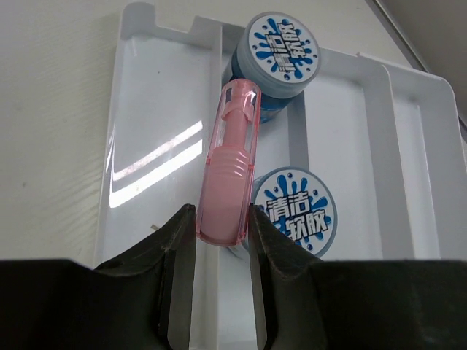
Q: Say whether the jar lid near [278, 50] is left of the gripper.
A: nope
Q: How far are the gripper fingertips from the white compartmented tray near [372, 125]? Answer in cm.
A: 24.2cm
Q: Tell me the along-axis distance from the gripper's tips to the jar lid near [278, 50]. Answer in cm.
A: 12.6cm
